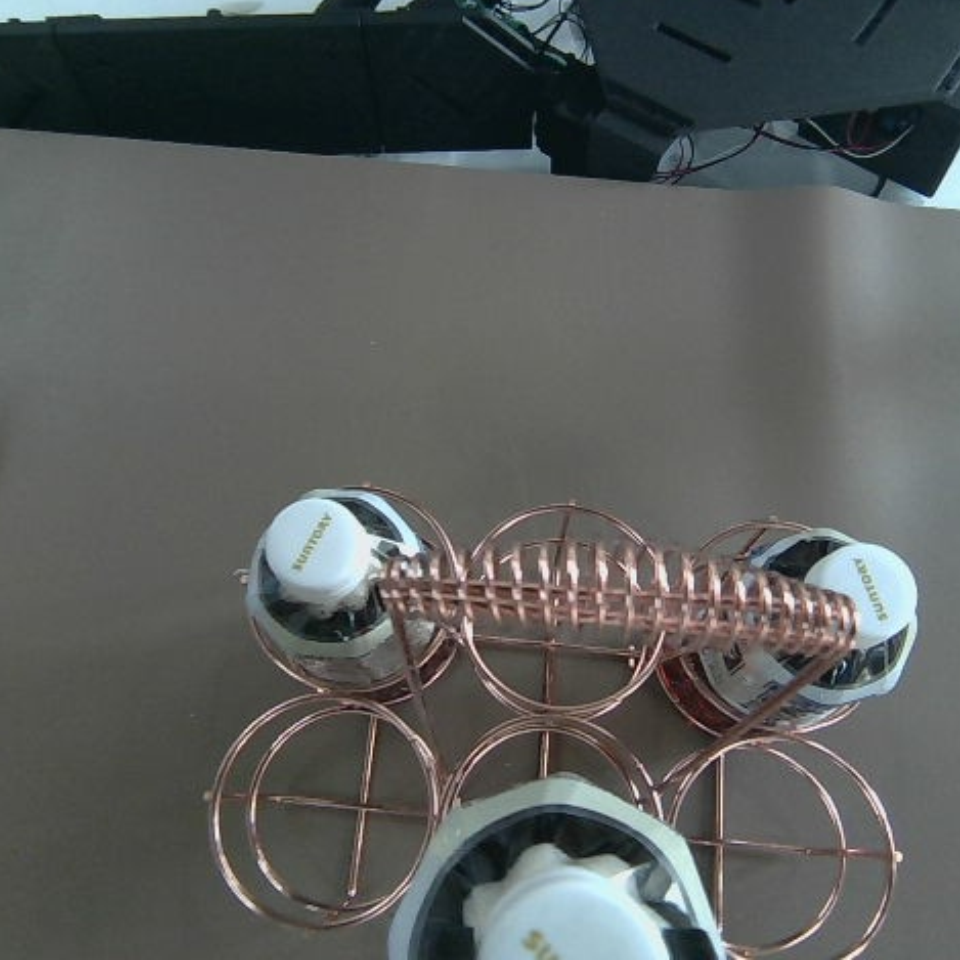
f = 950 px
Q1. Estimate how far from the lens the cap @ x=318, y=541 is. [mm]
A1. Approximately 295 millimetres.

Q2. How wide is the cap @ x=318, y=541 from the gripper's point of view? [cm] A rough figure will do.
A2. 3 centimetres or so.

